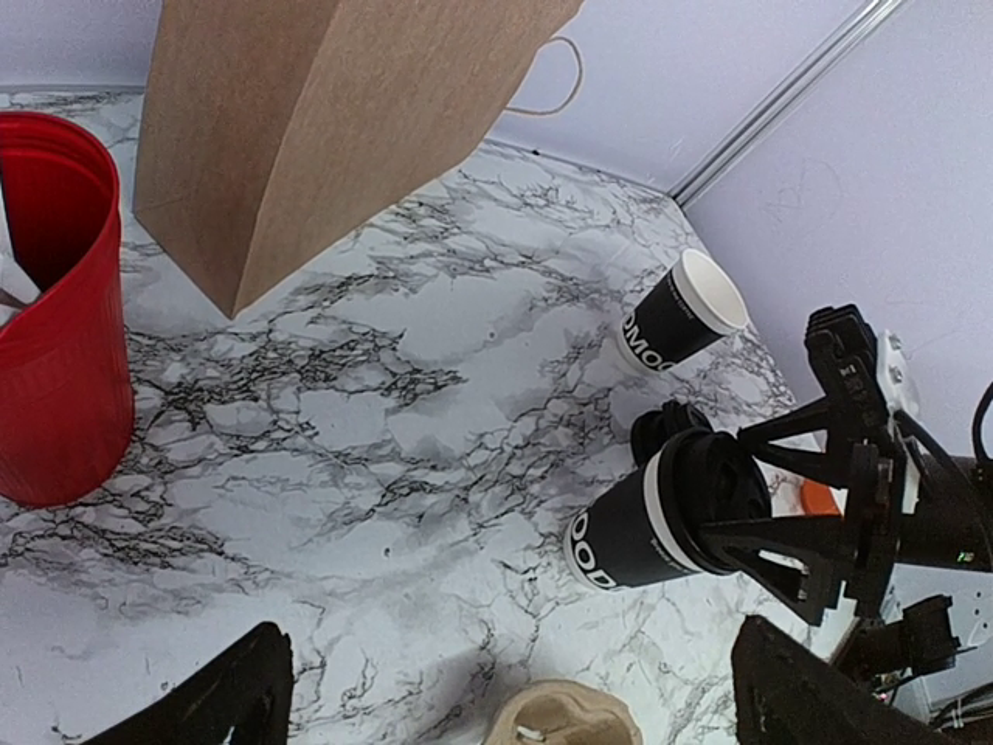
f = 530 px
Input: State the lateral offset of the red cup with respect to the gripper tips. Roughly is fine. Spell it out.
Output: left: sixteen centimetres
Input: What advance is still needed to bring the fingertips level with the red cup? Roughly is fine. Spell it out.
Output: seven centimetres
